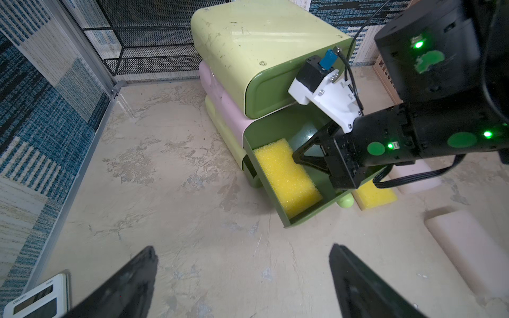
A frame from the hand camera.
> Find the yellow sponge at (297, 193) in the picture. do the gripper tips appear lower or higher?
In the picture, the gripper tips appear lower than the yellow sponge at (297, 193).
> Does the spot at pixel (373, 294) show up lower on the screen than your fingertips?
Yes.
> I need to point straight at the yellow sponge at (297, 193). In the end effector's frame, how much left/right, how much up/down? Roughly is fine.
Shift 8cm right and 9cm down.
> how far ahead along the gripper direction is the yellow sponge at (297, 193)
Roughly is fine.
16cm ahead.
